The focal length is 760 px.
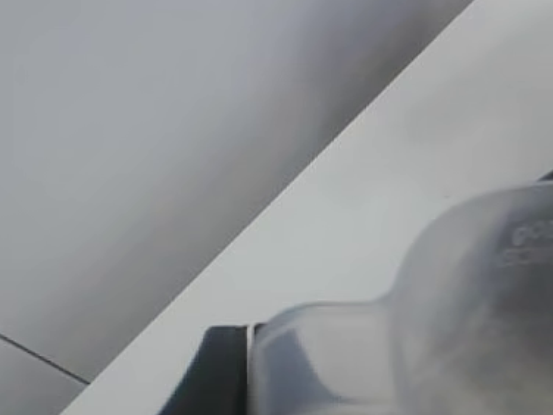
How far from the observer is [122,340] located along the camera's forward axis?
0.52 meters

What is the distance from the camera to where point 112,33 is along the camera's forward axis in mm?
420

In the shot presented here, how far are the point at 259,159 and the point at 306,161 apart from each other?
3.7cm

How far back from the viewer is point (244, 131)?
494 millimetres

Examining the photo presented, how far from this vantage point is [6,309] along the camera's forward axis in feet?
1.54

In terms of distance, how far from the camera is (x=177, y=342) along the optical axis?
422 mm

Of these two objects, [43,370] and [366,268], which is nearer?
[366,268]

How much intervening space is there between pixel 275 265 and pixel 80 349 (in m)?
0.18

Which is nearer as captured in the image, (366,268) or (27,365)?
(366,268)

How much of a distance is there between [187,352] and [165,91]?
6.09 inches

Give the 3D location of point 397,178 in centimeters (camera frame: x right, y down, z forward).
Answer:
(6.2, -1.5, 39.0)

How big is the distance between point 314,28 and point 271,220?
0.13m

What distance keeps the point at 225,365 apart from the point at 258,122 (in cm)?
40.1

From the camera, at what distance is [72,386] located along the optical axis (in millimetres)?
520

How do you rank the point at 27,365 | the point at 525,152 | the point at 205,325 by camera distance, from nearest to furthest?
the point at 525,152 → the point at 205,325 → the point at 27,365

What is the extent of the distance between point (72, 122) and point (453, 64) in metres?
0.22

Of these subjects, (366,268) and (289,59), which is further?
(289,59)

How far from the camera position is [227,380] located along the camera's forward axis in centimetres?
9.8

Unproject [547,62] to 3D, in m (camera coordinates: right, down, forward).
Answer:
(0.131, -0.070, 0.373)

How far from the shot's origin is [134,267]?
0.50 meters

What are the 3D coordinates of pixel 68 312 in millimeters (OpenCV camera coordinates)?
(-135, 68, 492)

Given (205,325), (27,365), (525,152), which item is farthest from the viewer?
(27,365)

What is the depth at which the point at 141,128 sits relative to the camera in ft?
1.50
